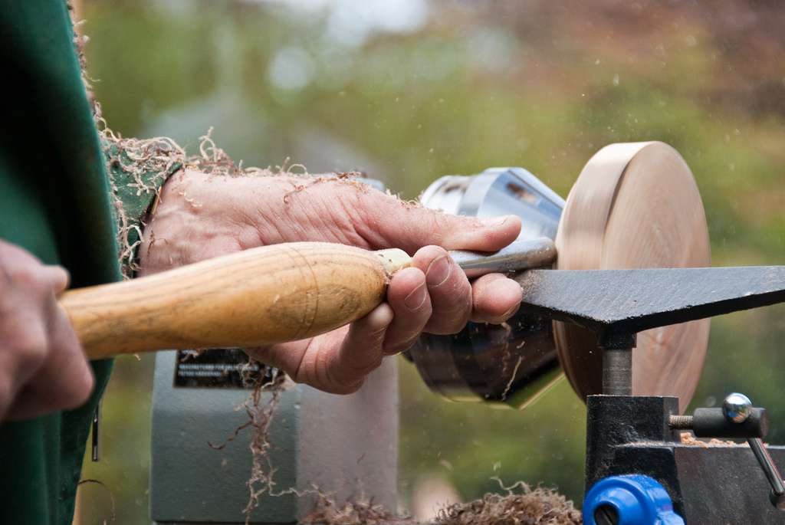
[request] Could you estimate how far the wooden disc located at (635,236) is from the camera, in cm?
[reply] That's 73.6 centimeters.
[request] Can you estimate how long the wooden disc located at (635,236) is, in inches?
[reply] Around 4.6 inches long.
